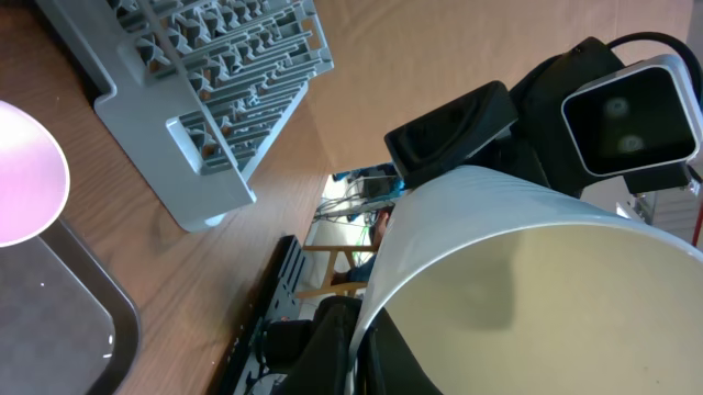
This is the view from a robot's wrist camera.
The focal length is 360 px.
foreground pick, the spot at (245, 145) vs the spot at (52, 131): the spot at (52, 131)
depth reading for the spot at (87, 108): 0.319 m
spatial distance the spot at (606, 354) to the spot at (37, 133): 0.285 m
camera-to-spot at (614, 23) distance: 0.680 m
estimated depth of the spot at (140, 326): 0.312 m
